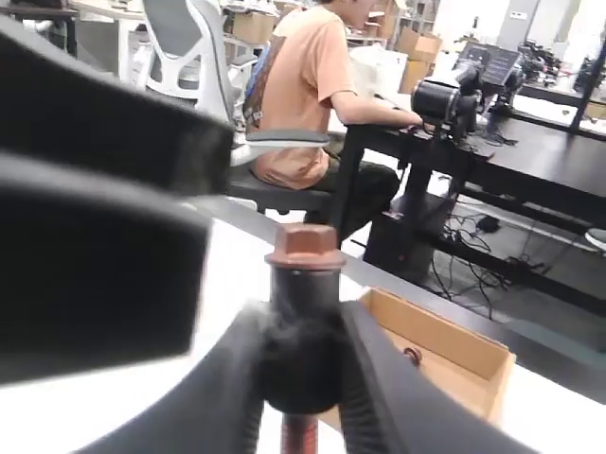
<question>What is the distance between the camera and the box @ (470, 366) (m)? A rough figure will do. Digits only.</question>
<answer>0.46</answer>
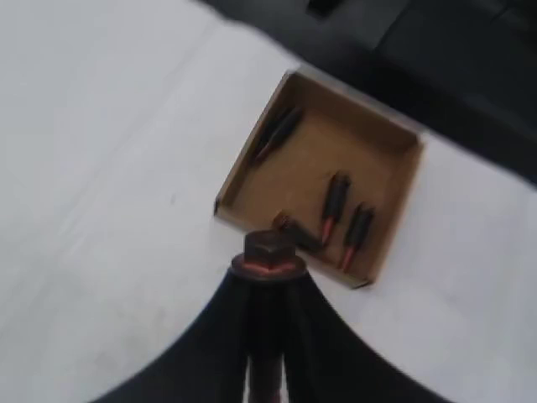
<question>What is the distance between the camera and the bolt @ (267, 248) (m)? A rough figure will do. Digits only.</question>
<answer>0.10</answer>
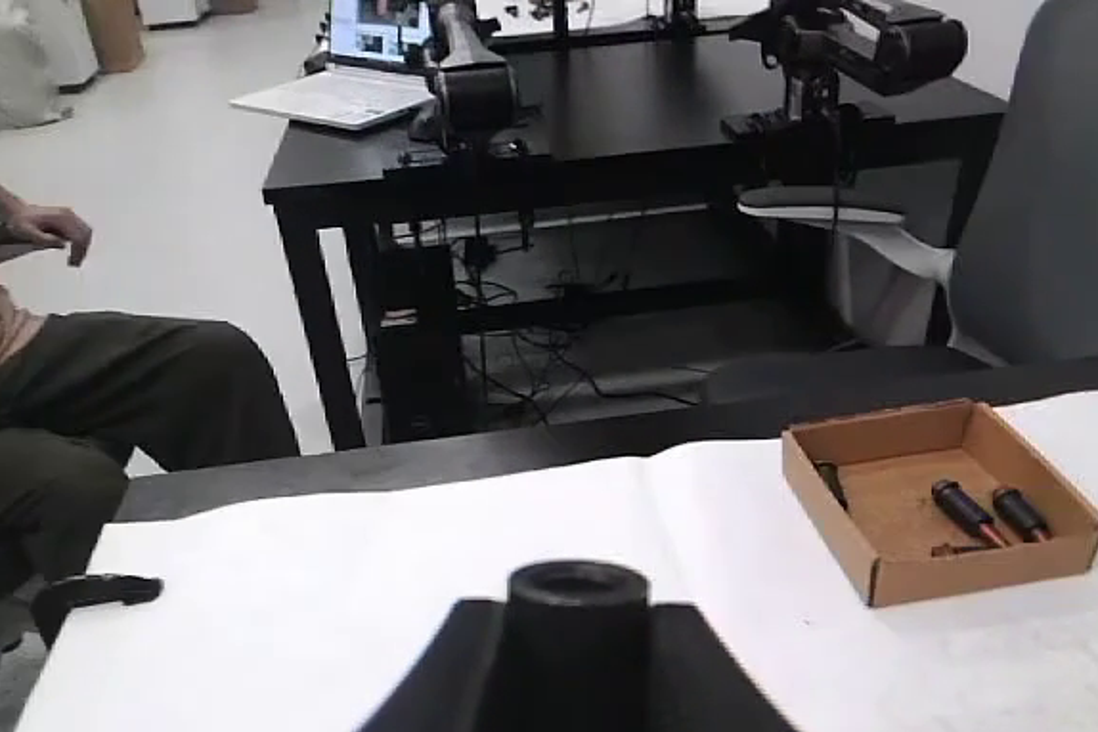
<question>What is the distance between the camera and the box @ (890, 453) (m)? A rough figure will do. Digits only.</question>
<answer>0.72</answer>
